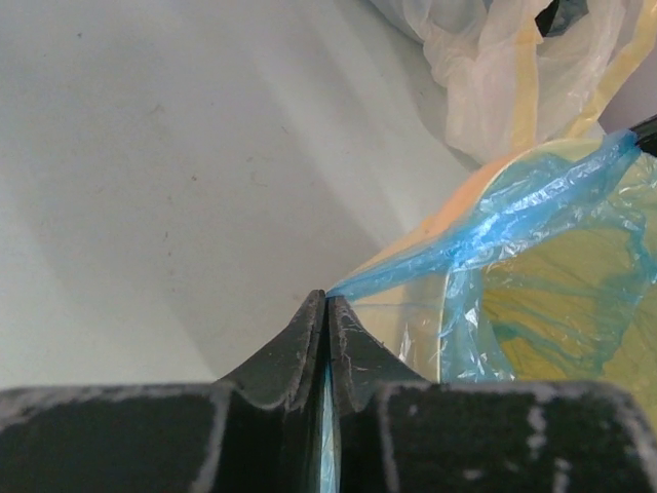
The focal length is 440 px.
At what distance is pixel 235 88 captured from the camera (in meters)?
0.426

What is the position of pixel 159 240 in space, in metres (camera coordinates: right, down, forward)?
(-0.136, -0.005, 0.355)

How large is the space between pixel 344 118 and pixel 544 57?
290 millimetres

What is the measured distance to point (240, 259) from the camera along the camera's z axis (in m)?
0.376

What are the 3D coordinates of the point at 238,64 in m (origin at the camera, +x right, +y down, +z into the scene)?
(-0.089, -0.181, 0.436)

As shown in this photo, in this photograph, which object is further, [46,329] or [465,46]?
[465,46]

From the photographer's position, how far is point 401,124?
49.4cm

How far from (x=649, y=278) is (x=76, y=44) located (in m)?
0.467

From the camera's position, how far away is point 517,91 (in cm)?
41.7

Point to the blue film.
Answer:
(549, 204)

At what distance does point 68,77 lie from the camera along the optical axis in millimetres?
368

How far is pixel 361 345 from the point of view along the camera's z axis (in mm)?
95

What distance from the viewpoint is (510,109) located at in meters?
0.424

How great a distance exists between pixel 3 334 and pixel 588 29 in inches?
26.73

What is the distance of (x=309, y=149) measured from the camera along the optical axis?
438 millimetres

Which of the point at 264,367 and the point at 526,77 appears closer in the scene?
the point at 264,367

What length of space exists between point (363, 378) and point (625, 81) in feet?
2.403
